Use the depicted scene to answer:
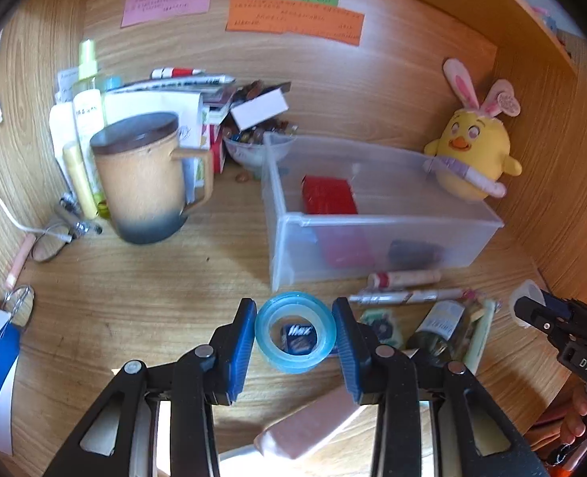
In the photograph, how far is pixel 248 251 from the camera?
0.23 metres

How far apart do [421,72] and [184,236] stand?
46.9 cm

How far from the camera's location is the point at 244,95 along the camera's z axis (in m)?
0.29

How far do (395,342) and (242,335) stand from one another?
130mm

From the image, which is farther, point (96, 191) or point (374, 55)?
point (374, 55)

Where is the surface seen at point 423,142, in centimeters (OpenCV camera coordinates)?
(26.9, -20.2, 43.1)

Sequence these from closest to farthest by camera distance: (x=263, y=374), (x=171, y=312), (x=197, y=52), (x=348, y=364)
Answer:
(x=348, y=364)
(x=263, y=374)
(x=171, y=312)
(x=197, y=52)

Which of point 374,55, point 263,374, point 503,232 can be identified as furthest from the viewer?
point 503,232

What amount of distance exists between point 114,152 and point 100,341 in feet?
0.50

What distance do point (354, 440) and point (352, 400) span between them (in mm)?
35

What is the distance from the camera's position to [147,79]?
0.28m

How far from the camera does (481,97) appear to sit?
13.63 inches

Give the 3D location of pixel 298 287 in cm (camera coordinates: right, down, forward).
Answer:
(0.4, 4.2, 20.8)

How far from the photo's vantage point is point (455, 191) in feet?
0.91

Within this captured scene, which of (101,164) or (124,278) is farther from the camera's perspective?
(124,278)

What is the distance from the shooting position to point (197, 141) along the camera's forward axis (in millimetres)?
244

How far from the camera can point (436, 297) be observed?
204 millimetres

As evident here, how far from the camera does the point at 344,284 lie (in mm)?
217

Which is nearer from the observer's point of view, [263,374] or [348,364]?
[348,364]

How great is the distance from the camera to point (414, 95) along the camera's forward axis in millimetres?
362

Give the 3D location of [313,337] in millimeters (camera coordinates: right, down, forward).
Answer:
(15, 72, 167)

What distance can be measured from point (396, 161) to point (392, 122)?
0.486ft

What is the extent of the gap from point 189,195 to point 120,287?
0.14 meters
